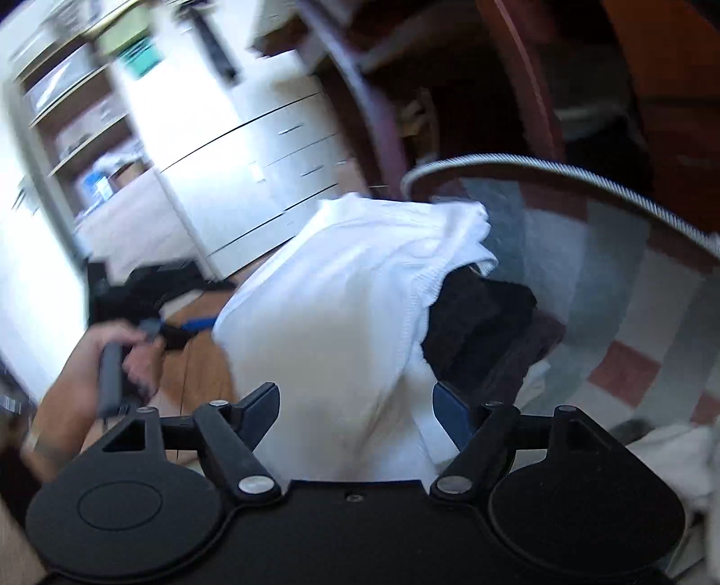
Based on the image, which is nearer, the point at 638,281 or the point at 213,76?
the point at 638,281

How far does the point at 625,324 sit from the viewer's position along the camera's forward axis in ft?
0.813

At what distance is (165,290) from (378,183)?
0.765 m

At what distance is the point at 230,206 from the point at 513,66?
121.1 cm

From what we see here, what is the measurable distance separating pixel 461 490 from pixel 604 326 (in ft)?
1.030

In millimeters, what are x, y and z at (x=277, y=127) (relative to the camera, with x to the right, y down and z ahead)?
(-300, -750, 1188)

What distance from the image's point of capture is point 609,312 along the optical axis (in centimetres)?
25.5

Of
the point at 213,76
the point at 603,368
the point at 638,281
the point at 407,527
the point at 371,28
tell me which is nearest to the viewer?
the point at 407,527

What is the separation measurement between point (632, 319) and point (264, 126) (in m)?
1.351

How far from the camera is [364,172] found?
91.4 cm

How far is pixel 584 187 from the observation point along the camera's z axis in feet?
0.650

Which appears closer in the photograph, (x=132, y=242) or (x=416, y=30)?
(x=416, y=30)

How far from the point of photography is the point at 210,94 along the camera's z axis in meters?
1.054

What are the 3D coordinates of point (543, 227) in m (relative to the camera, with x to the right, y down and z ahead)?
(0.173, -0.078, 0.263)

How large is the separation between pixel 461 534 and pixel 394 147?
551mm

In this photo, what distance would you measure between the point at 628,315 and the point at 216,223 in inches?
52.15

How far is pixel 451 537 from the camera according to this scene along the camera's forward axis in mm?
44

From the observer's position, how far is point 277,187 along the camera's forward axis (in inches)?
49.93

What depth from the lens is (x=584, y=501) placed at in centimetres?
4.4

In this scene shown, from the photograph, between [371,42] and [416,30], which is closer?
[416,30]

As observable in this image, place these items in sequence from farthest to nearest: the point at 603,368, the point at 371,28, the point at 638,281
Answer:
the point at 371,28 > the point at 603,368 > the point at 638,281

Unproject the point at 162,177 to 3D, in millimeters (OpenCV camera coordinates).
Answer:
(-750, -534, 1102)

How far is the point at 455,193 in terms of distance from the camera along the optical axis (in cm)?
30.6
